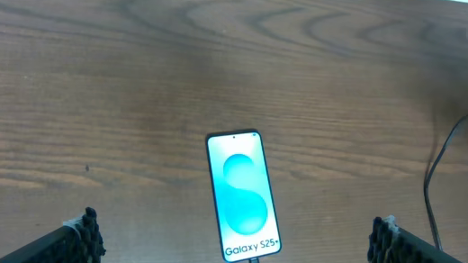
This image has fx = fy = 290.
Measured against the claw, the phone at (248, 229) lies right.
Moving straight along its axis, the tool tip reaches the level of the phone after 20.1 cm.
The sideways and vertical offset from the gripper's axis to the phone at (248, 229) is 1.3 cm to the right and 19.1 cm down.
